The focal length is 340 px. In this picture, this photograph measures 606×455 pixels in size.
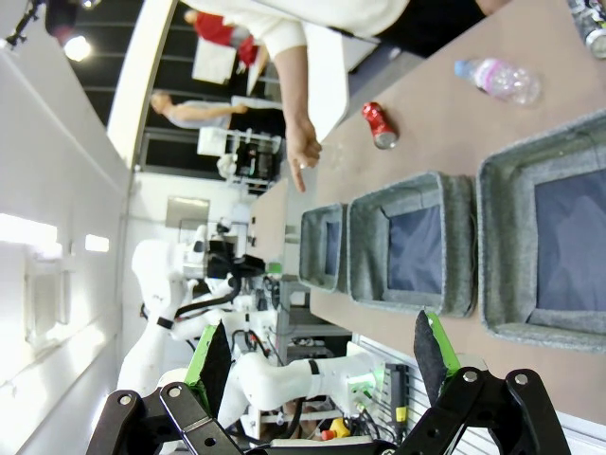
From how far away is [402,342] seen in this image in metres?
0.66

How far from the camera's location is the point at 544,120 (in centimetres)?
36.5

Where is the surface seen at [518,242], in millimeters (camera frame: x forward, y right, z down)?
(396, 286, 5)

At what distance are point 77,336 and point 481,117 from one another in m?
3.87

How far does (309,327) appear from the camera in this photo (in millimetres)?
2084

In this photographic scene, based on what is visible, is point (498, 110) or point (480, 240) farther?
point (498, 110)

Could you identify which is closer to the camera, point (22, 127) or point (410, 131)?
point (410, 131)

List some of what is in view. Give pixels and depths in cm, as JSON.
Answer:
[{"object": "bottle", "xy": [497, 78], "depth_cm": 39.4}, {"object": "red can", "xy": [381, 126], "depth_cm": 72.3}]

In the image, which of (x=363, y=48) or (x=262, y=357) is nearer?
(x=262, y=357)

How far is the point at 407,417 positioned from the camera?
2.625ft

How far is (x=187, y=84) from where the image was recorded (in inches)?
199.22

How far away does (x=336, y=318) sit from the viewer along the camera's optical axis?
96.0 centimetres

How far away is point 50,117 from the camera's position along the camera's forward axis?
223.7 cm

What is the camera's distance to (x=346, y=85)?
1392 mm

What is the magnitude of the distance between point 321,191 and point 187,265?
554 mm

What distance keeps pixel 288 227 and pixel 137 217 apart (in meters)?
4.58

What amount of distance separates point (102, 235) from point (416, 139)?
15.250 ft

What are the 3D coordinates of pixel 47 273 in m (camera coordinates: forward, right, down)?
(2.450, -2.219, 0.308)
